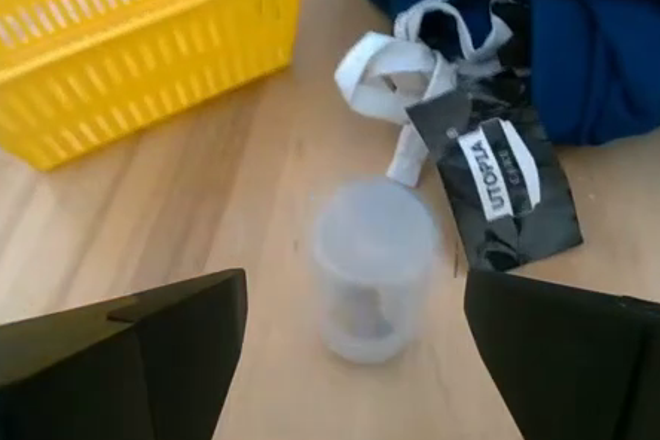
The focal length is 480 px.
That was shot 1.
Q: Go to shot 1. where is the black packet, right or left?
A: Right.
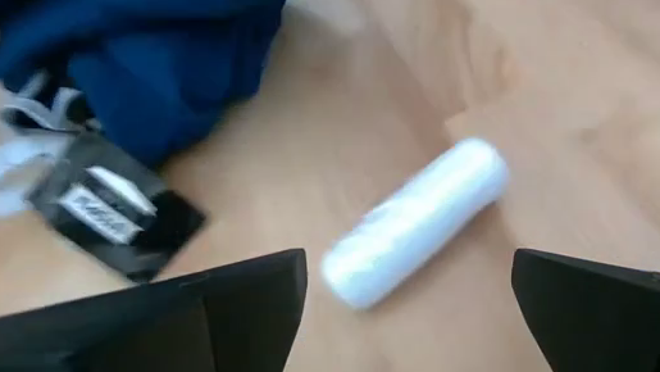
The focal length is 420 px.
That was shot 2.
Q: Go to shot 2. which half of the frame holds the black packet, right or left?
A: Left.
